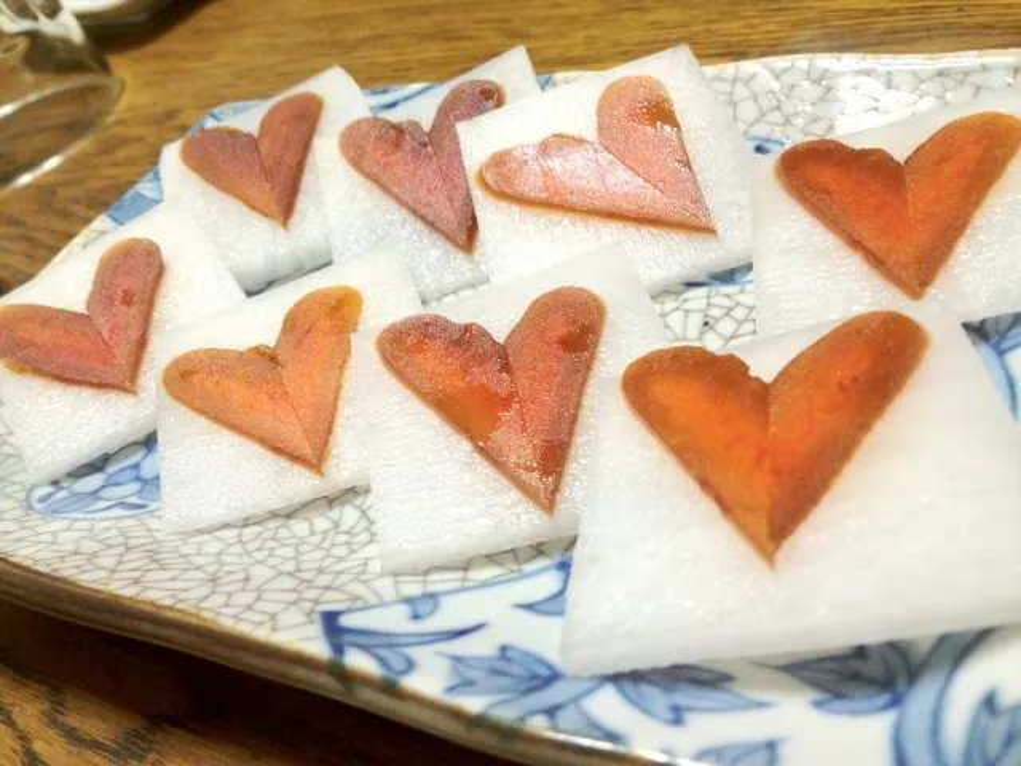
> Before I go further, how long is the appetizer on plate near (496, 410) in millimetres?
56 millimeters
